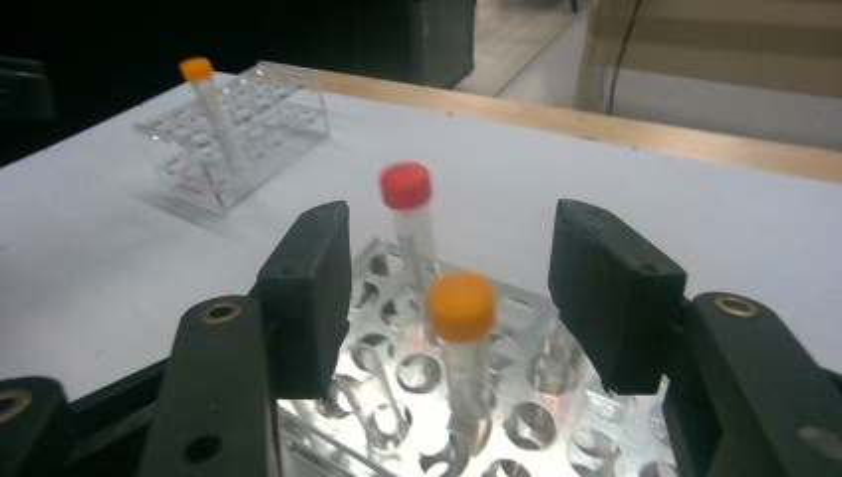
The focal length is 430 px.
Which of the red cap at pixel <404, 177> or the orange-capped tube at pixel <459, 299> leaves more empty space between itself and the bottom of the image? the red cap
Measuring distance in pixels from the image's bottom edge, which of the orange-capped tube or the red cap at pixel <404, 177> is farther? the red cap
